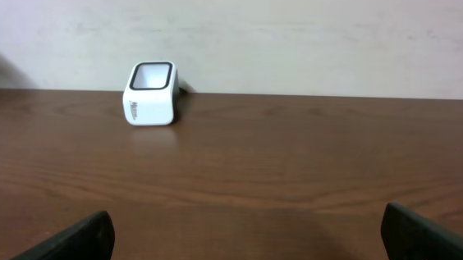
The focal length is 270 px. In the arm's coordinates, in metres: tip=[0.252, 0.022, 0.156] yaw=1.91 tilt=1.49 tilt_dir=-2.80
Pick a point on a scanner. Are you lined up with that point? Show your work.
Scanner: pixel (149, 93)
Going straight down, the gripper lands: below the picture
Error right in the picture: about -0.162 m
Error up in the picture: about 0.370 m
Picture right, in the arm's axes = (cos(yaw), sin(yaw)) = (cos(1.91), sin(1.91)) = (-0.333, 0.943)
Picture up, in the arm's axes = (-sin(yaw), cos(yaw)) = (-0.943, -0.333)
Move = error right * picture right + error up * picture up = -0.162 * (-0.333, 0.943) + 0.370 * (-0.943, -0.333) = (-0.295, -0.276) m
Target = tip + move = (0.252, 0.022) + (-0.295, -0.276) = (-0.043, -0.254) m
Length of the move = sqrt((-0.295)^2 + (-0.276)^2) = 0.404 m
Lined up (within 0.02 m)? 0.404 >= 0.02, so no
